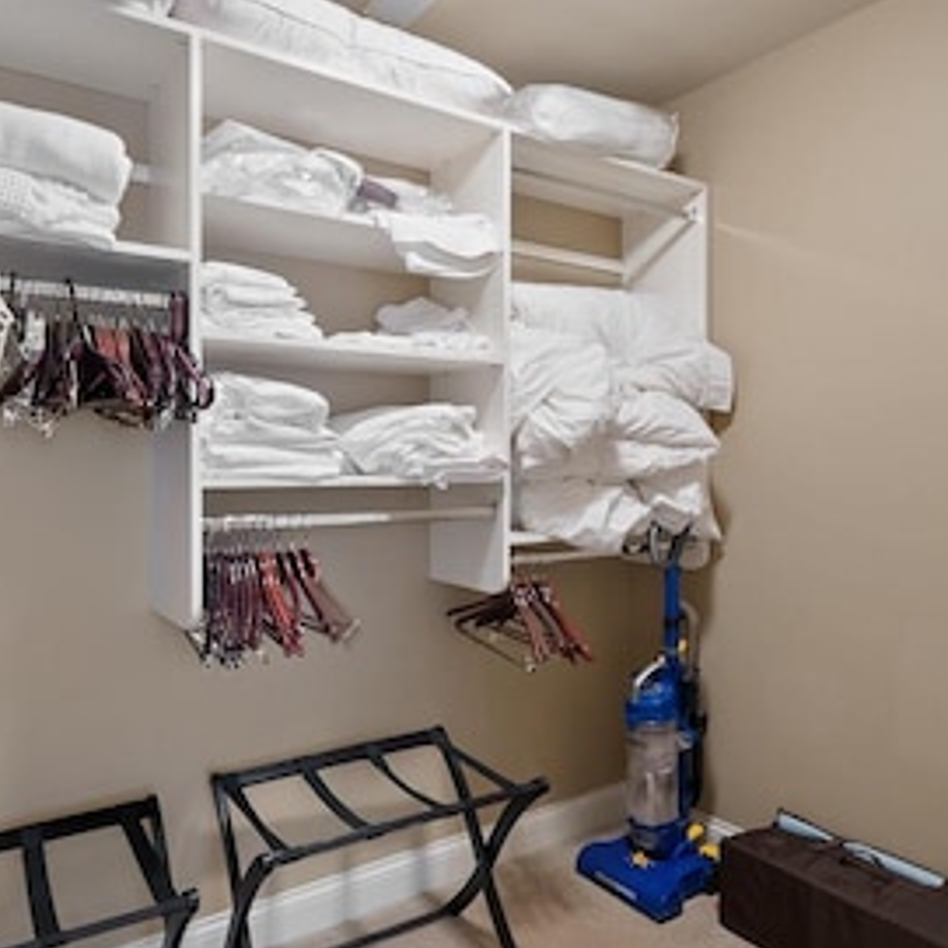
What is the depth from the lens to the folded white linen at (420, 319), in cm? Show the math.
Edge pixels: (375, 317), (474, 321)
Actual size across the line of sight ≈ 26.5 cm
Size in the image = √((474 - 375)² + (321 - 317)²) = 99 px
Focal length ≈ 800 px
Distance = focal length × actual size / size in the image = 800 × 26.5 / 99 = 214.1 cm
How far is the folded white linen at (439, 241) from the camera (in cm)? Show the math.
Edge pixels: (388, 239), (502, 241)
Actual size across the line of sight ≈ 27.8 cm
Size in the image = √((502 - 388)² + (241 - 239)²) = 114 px
Distance = focal length × actual size / size in the image = 800 × 27.8 / 114 = 195.1 cm
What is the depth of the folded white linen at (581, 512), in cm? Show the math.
Edge pixels: (515, 501), (646, 516)
Actual size across the line of sight ≈ 36.5 cm
Size in the image = √((646 - 515)² + (516 - 501)²) = 132 px
Distance = focal length × actual size / size in the image = 800 × 36.5 / 132 = 221.2 cm
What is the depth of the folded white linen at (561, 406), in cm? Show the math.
Edge pixels: (560, 330), (560, 467)
Actual size across the line of sight ≈ 35.8 cm
Size in the image = 467 - 330 = 137 px
Distance = focal length × actual size / size in the image = 800 × 35.8 / 137 = 209.1 cm
